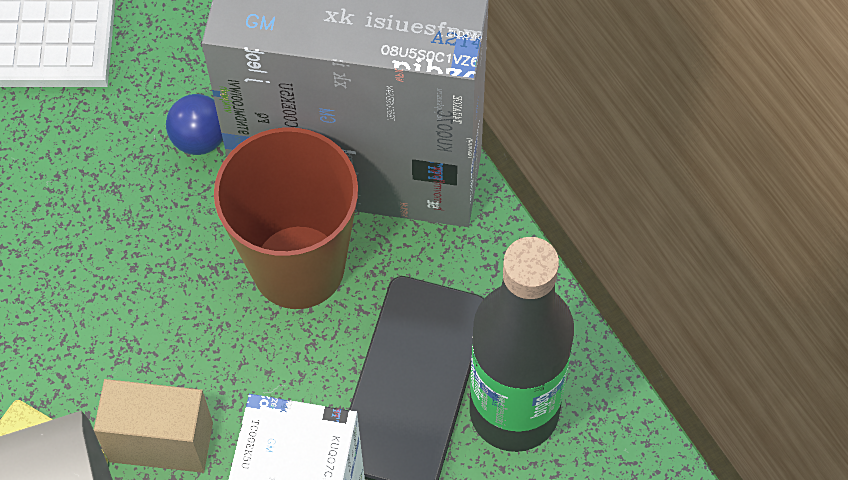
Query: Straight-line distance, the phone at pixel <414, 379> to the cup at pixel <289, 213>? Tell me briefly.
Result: Close to 0.145 m.
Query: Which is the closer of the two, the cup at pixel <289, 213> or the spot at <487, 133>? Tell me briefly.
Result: The cup at pixel <289, 213>.
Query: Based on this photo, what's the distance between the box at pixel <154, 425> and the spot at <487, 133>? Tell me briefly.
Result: 1.289 m
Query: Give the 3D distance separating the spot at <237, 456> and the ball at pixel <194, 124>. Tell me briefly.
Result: It comes to 0.314 m.
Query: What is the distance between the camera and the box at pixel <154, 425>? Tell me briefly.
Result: Somewhere near 1.122 m.
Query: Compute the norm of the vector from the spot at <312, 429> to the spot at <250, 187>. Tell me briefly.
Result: Roughly 0.229 m.
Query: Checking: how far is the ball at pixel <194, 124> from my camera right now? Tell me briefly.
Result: 1.240 m, roughly.
